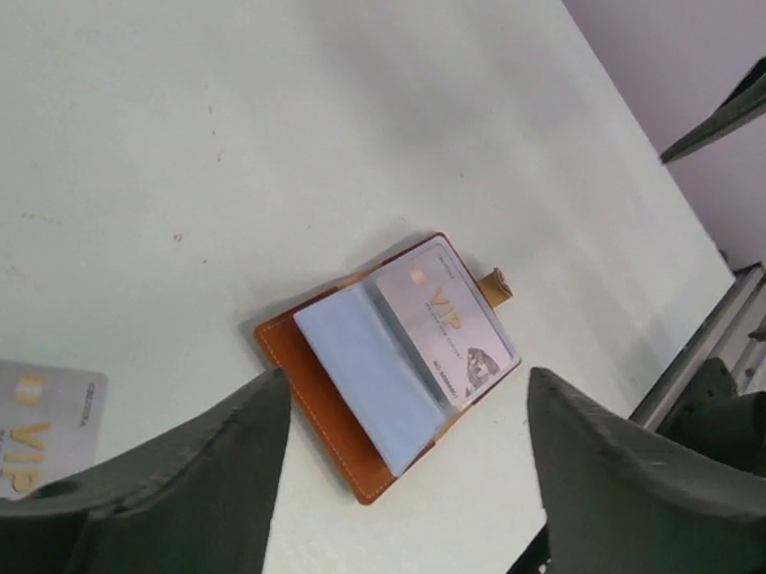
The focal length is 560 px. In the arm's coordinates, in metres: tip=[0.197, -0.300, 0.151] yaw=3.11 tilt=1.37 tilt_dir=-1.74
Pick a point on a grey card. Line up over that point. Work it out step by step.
Grey card: at (13, 431)
Going straight down, the gripper lands at: (240, 467)
Gap right in the image ≈ -0.090 m
Gap up in the image ≈ 0.005 m
Image right, in the arm's axes = (cos(yaw), sin(yaw)) = (cos(3.11), sin(3.11)) = (-1.000, 0.032)
Image up, in the arm's axes = (-sin(yaw), cos(yaw)) = (-0.032, -1.000)
Move = gap right × image right + gap up × image up = -0.090 × (-1.000, 0.032) + 0.005 × (-0.032, -1.000) = (0.090, -0.008) m
Target = tip + move = (0.197, -0.300) + (0.090, -0.008) = (0.287, -0.308) m
Length of the move = √(0.090² + (-0.008)²) = 0.090 m
Lined up already (within 0.02 m)? 0.090 ≥ 0.02, so no
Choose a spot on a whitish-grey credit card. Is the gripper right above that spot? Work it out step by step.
Whitish-grey credit card: at (424, 283)
Going straight down, the gripper lands at: (240, 467)
Gap right in the image ≈ 0.089 m
Gap up in the image ≈ 0.112 m
Image right, in the arm's axes = (cos(yaw), sin(yaw)) = (cos(3.11), sin(3.11)) = (-1.000, 0.032)
Image up, in the arm's axes = (-sin(yaw), cos(yaw)) = (-0.032, -1.000)
Move = gap right × image right + gap up × image up = 0.089 × (-1.000, 0.032) + 0.112 × (-0.032, -1.000) = (-0.093, -0.109) m
Target = tip + move = (0.197, -0.300) + (-0.093, -0.109) = (0.104, -0.409) m
Length of the move = √((-0.093)² + (-0.109)²) = 0.143 m
Lined up (within 0.02 m)? 0.143 ≥ 0.02, so no
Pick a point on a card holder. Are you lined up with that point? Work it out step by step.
Card holder: at (278, 335)
Going straight down, the gripper lands at: (240, 467)
Gap right in the image ≈ 0.007 m
Gap up in the image ≈ 0.063 m
Image right, in the arm's axes = (cos(yaw), sin(yaw)) = (cos(3.11), sin(3.11)) = (-1.000, 0.032)
Image up, in the arm's axes = (-sin(yaw), cos(yaw)) = (-0.032, -1.000)
Move = gap right × image right + gap up × image up = 0.007 × (-1.000, 0.032) + 0.063 × (-0.032, -1.000) = (-0.009, -0.063) m
Target = tip + move = (0.197, -0.300) + (-0.009, -0.063) = (0.188, -0.363) m
Length of the move = √((-0.009)² + (-0.063)²) = 0.064 m
Lined up (within 0.02 m)? 0.064 ≥ 0.02, so no
